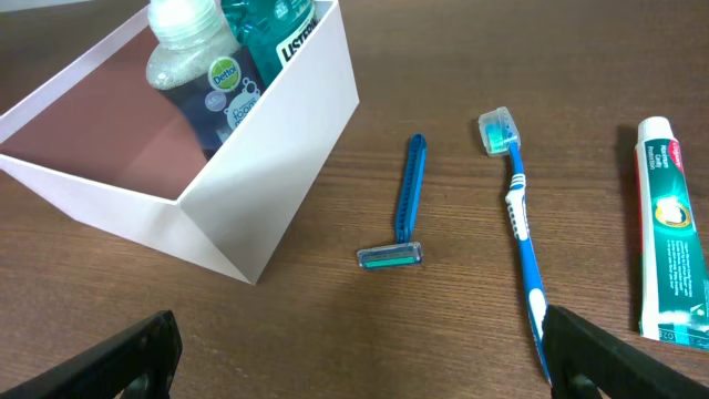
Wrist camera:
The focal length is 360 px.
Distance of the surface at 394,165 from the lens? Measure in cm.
27.8cm or so.
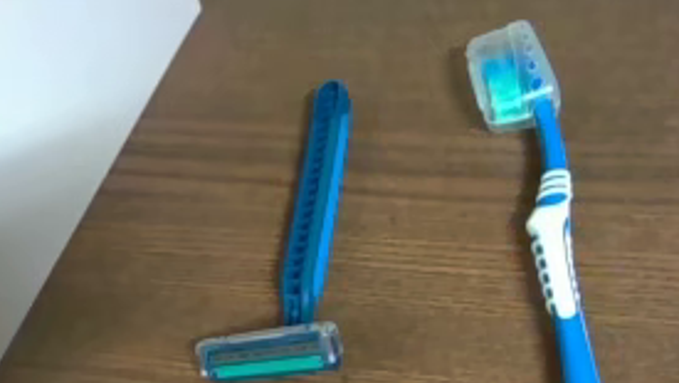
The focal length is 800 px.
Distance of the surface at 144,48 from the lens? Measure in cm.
28.6cm or so.
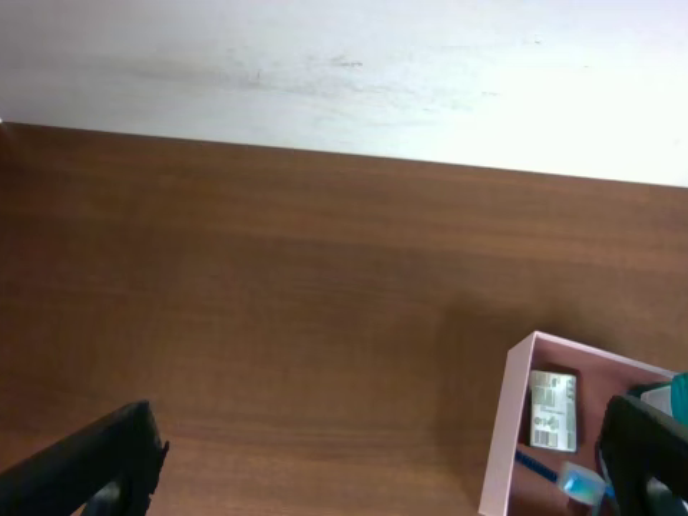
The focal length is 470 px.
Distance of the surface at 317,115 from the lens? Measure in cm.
64.7cm or so.
